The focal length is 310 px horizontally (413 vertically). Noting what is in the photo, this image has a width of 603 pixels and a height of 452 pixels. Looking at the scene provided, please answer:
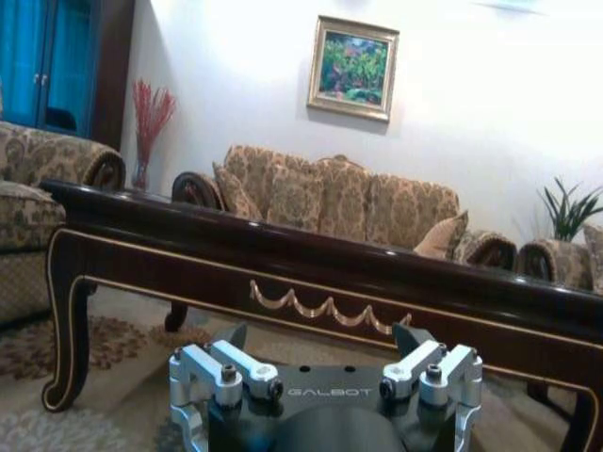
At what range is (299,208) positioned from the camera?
7.846 ft

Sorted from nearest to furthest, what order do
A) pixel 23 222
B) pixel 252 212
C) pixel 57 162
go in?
pixel 23 222
pixel 57 162
pixel 252 212

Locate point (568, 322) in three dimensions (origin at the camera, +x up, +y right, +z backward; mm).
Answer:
(-181, 693, -802)

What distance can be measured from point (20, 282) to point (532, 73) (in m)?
3.729

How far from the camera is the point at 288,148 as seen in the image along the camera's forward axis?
2871mm

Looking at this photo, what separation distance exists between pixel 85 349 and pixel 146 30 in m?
2.795

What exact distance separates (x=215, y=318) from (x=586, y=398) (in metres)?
1.626

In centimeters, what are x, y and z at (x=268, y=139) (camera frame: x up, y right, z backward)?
(64.5, -34.4, -287.9)

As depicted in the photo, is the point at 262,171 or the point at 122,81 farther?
the point at 122,81

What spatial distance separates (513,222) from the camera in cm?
276.5

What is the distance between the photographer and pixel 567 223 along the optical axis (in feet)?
8.155

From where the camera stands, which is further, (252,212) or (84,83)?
(84,83)

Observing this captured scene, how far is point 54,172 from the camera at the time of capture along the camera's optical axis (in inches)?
56.72

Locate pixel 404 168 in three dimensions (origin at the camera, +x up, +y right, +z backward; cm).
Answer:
(43.7, 91.5, -282.2)

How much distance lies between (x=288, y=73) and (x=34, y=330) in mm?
2350

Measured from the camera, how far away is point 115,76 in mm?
2775

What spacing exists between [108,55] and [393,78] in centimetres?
254.7

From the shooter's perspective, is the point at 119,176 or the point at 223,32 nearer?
the point at 119,176

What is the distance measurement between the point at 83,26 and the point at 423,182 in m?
3.104

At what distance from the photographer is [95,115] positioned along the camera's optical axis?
2628 mm

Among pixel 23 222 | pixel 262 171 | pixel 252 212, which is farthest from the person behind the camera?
pixel 262 171

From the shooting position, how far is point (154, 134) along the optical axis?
2.788 m

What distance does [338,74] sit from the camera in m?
2.836
